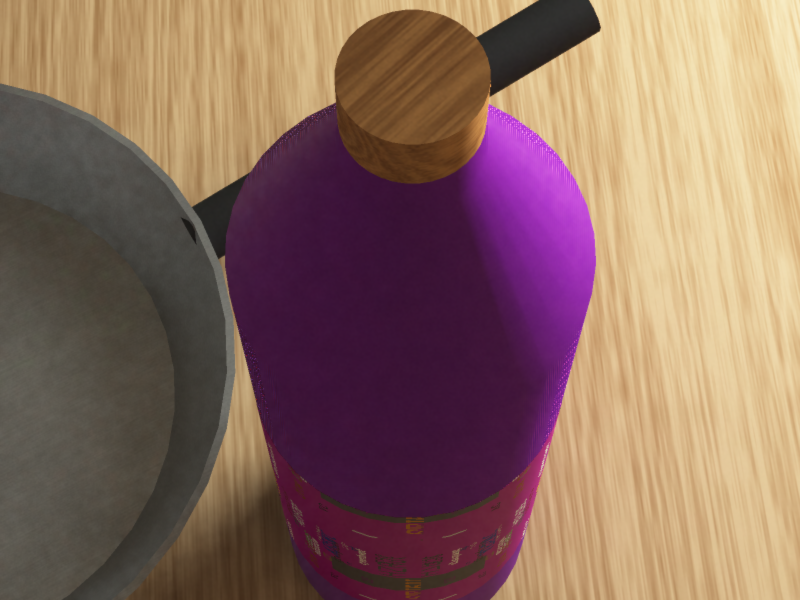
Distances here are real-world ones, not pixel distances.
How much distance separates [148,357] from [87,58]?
0.462 feet

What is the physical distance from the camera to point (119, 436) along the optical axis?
597mm

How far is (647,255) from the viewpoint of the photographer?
631 mm

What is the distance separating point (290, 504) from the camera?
1.592ft

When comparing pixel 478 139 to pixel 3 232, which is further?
pixel 3 232

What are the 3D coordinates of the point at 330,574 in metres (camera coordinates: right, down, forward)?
(-0.023, 0.091, 0.524)

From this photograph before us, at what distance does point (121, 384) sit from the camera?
60.5 cm

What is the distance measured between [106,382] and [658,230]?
0.741 feet

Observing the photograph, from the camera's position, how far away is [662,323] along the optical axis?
0.62 m

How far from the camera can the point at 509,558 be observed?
541 millimetres

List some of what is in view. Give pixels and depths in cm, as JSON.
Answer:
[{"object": "bottle", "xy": [409, 316], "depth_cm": 33.8}]

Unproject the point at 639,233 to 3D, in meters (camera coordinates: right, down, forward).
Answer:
(0.096, -0.027, 0.635)

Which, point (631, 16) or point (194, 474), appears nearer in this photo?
point (194, 474)

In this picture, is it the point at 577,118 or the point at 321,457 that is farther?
the point at 577,118

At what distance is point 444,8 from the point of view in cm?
67.7

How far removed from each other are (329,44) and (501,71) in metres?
0.11

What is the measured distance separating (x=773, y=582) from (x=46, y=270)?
0.991ft

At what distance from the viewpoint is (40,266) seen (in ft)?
2.05
